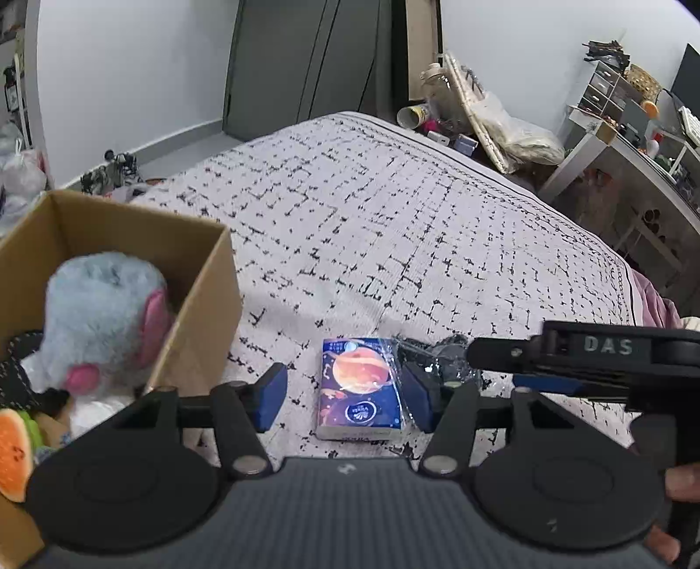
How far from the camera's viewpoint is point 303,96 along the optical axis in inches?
46.29

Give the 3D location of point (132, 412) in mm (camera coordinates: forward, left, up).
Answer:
(73, 60, -34)

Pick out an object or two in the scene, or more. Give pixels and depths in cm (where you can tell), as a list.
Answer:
- bed (394, 219): 36.9 cm
- cluttered desk (613, 145)
- grey-blue plush toy (101, 315): 13.0 cm
- orange fruit-slice plush (15, 455)
- tissue pack (361, 390): 20.2 cm
- cardboard box (206, 307): 14.8 cm

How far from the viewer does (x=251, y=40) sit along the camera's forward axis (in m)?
1.091

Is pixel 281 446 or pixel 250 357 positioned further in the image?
pixel 250 357

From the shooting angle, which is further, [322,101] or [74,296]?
[322,101]

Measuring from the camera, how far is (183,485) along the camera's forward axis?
0.159 ft

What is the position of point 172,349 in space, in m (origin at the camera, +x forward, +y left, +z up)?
(0.114, 0.069, -0.023)

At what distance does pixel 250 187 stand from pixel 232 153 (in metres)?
0.087

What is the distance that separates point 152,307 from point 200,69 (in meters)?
1.457

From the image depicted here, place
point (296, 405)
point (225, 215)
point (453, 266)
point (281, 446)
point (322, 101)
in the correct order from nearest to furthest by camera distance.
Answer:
point (281, 446) < point (296, 405) < point (225, 215) < point (453, 266) < point (322, 101)

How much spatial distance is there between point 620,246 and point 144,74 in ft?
5.805

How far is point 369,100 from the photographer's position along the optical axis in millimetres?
1065

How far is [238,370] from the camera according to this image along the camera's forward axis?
0.707 ft

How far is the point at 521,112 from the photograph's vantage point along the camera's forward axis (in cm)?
83.5

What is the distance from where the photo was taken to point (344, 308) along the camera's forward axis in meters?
0.263

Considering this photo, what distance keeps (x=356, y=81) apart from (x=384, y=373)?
1.181 m

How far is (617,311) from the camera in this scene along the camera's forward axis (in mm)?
376
